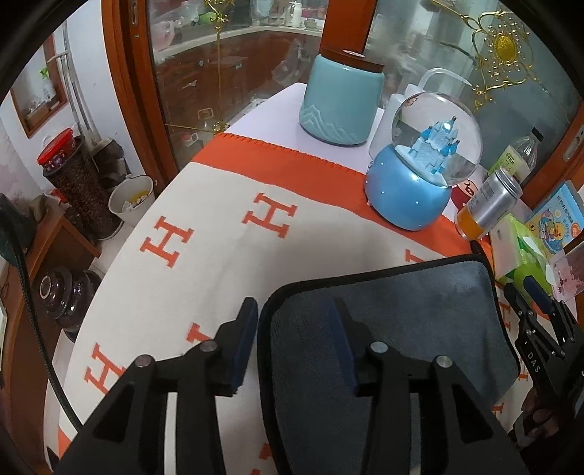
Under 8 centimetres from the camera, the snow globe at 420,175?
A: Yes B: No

B

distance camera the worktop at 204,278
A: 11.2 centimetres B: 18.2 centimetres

B

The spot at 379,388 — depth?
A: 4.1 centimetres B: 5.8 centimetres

B

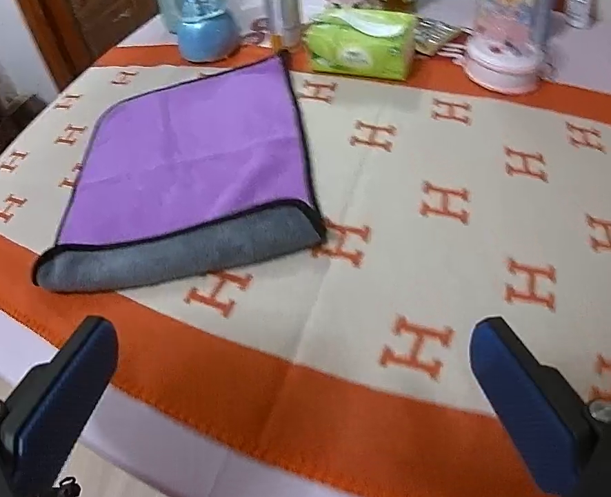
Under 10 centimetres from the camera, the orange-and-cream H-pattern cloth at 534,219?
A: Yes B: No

B

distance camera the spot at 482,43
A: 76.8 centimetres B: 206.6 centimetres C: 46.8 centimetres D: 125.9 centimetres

C

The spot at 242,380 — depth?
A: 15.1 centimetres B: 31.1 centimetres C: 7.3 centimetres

B

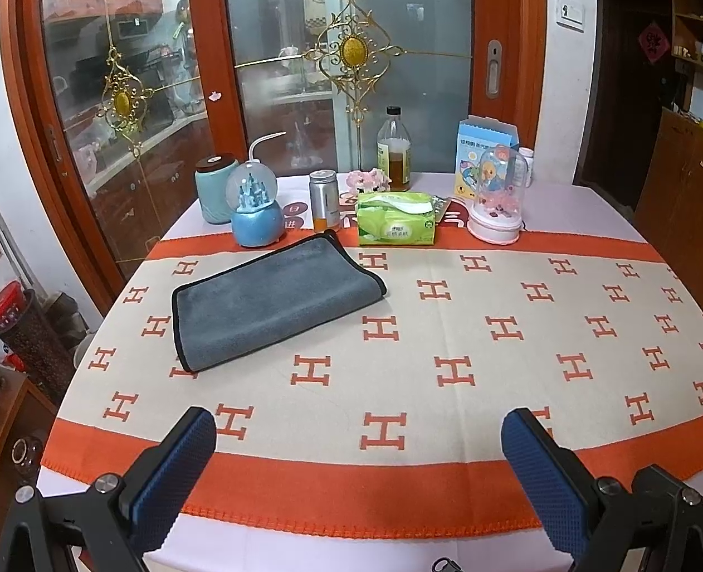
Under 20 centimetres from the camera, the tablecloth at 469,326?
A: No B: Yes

A

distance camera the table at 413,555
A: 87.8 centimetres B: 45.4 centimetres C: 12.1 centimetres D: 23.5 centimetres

D

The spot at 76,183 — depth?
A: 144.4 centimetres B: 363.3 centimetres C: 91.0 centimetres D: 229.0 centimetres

C

